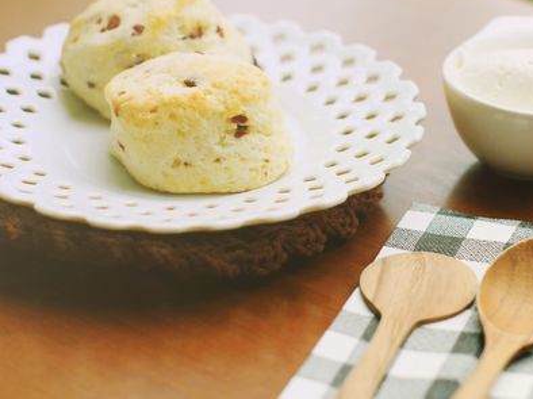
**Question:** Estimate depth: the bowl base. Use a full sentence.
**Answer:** From the lens, the bowl base is about 54 centimeters away.

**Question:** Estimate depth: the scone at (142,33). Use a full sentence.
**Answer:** The range from the camera to the scone at (142,33) is 55 centimeters.

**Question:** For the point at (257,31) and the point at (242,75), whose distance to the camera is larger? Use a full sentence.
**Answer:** Comparing how far the point at (257,31) and the point at (242,75) are from the camera, the farther is the point at (257,31).

